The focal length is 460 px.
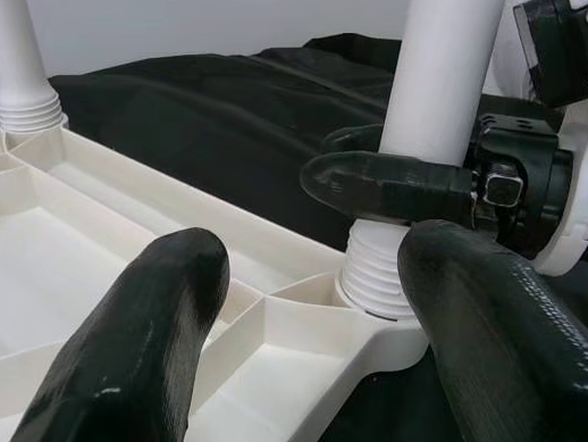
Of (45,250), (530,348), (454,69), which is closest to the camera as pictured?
(530,348)

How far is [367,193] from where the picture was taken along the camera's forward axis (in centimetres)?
18.5

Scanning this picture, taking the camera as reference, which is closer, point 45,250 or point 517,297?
point 517,297

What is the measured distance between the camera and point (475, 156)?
192 millimetres

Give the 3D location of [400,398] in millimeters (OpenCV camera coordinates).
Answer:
(50, 84, 223)

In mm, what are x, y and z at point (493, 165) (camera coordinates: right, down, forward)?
(78, -22, 184)

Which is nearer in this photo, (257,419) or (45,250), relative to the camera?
(257,419)

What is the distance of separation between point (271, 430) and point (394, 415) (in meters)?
0.06

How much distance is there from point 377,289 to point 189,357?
0.485 feet

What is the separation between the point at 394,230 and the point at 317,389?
8.1 centimetres

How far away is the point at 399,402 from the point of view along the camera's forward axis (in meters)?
0.22

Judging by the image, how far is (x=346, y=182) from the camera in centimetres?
18.8

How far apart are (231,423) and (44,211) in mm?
203

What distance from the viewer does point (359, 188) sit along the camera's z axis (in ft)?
0.61

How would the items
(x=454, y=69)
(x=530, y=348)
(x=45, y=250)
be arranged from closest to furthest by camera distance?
(x=530, y=348) → (x=454, y=69) → (x=45, y=250)

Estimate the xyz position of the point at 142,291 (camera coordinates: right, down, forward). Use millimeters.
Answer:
(-23, 11, 69)

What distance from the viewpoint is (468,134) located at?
185 millimetres

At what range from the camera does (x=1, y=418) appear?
18.5cm

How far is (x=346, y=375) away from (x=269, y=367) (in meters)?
0.04

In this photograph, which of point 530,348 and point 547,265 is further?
point 547,265

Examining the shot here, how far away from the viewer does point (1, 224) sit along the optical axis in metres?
0.29

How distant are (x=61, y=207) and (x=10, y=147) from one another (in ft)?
0.27

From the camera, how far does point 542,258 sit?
0.19 meters
